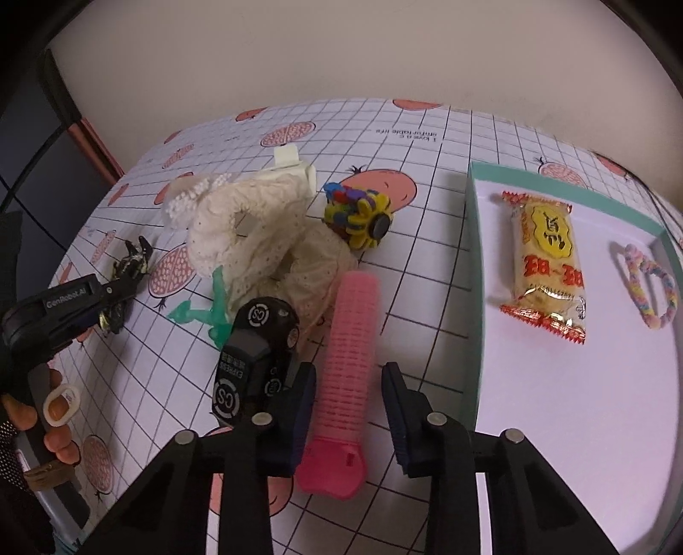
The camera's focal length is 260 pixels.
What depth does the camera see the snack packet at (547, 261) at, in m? 0.110 m
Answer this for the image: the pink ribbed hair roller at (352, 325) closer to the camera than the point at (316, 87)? yes
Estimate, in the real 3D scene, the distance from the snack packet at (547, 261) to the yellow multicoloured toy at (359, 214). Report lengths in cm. 11.0 cm
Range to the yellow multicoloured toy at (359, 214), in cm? 14.3 cm
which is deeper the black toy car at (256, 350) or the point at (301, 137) the point at (301, 137)
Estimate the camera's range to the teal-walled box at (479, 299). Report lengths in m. 0.115 m
